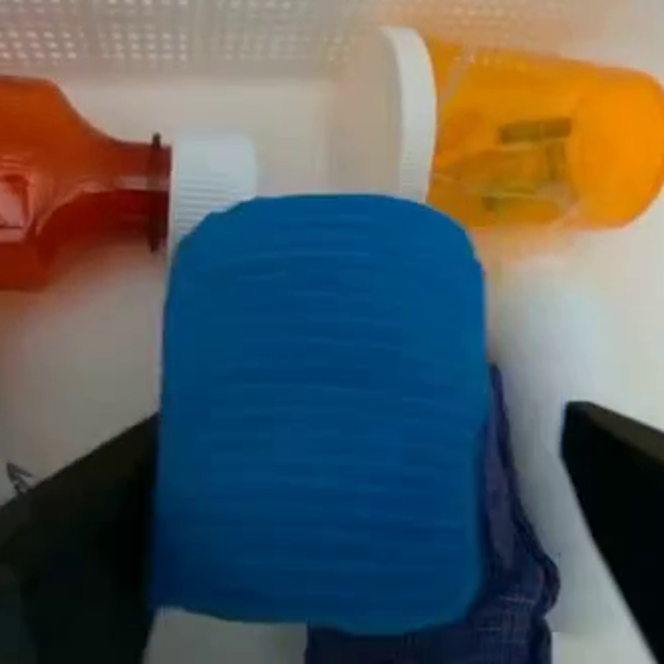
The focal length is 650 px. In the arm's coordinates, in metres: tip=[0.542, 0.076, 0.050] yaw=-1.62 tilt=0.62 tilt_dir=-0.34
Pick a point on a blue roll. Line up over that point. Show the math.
Blue roll: pixel (317, 406)
Going straight down, the gripper lands at: (325, 436)
Offset right in the image ≈ -0.015 m
Offset up in the image ≈ -0.001 m
Image right, in the arm's axes = (cos(yaw), sin(yaw)) = (cos(-1.62), sin(-1.62)) = (-0.049, -0.999)
Image up, in the arm's axes = (-sin(yaw), cos(yaw)) = (0.999, -0.049)
Move = offset right × image right + offset up × image up = -0.015 × (-0.049, -0.999) + (-0.001) × (0.999, -0.049) = (0.000, 0.015) m
Goal = tip + move = (0.542, 0.076) + (0.000, 0.015) = (0.542, 0.091) m
Distance to move = √(0.000² + 0.015²) = 0.015 m
Lined up to begin with (within 0.02 m)? 0.015 < 0.02, so yes
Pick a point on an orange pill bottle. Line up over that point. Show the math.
Orange pill bottle: pixel (525, 138)
Going straight down, the gripper lands at: (325, 436)
Offset right in the image ≈ 0.039 m
Offset up in the image ≈ 0.061 m
Image right, in the arm's axes = (cos(yaw), sin(yaw)) = (cos(-1.62), sin(-1.62)) = (-0.049, -0.999)
Image up, in the arm's axes = (-sin(yaw), cos(yaw)) = (0.999, -0.049)
Move = offset right × image right + offset up × image up = 0.039 × (-0.049, -0.999) + 0.061 × (0.999, -0.049) = (0.059, -0.042) m
Goal = tip + move = (0.542, 0.076) + (0.059, -0.042) = (0.601, 0.034) m
Distance to move = √(0.059² + (-0.042)²) = 0.072 m
Lined up to begin with (within 0.02 m)? 0.072 ≥ 0.02, so no
